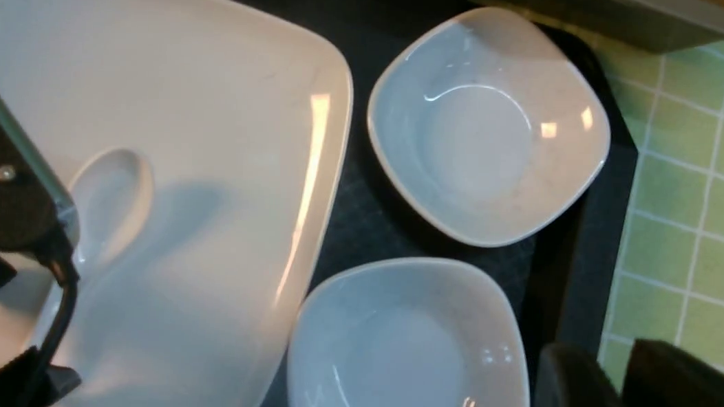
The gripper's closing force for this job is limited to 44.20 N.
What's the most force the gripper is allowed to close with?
44.20 N

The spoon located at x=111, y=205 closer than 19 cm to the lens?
No

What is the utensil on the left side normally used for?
Scooping or stirring food

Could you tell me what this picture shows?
Two white, rounded-square bowls sit on a dark surface beside a large white plate or tray with a white spoon on it, with pale green tiles to the right.

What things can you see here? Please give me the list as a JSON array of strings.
["white bowl", "white bowl", "large white plate or tray", "white spoon", "dark tray-like surface", "green tiles", "dark gripper parts"]

